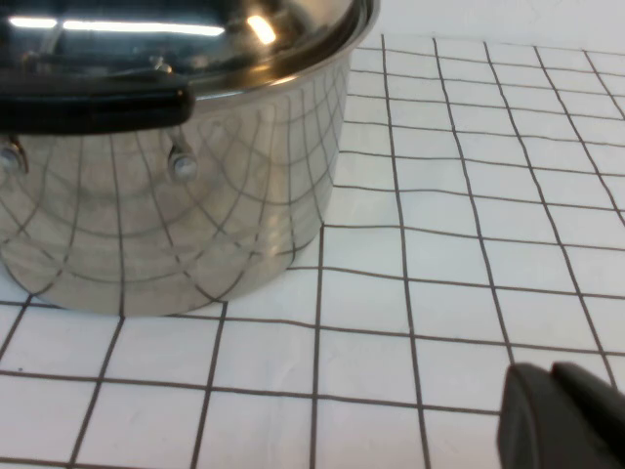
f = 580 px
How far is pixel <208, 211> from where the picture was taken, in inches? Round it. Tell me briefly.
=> Relative to the camera, pixel <208, 211> sits at a depth of 10 in.
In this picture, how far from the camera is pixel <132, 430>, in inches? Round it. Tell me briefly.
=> Pixel <132, 430> sits 10 in from the camera.
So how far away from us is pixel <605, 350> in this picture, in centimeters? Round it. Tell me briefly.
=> The estimated depth of pixel <605, 350> from the camera is 30 cm.
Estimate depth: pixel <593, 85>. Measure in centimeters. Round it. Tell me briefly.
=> From where the picture was taken, pixel <593, 85> is about 52 cm away.
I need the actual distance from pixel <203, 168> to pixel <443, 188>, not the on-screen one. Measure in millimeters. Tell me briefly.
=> Between pixel <203, 168> and pixel <443, 188>, the distance is 208 mm.
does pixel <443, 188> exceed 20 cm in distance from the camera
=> Yep.
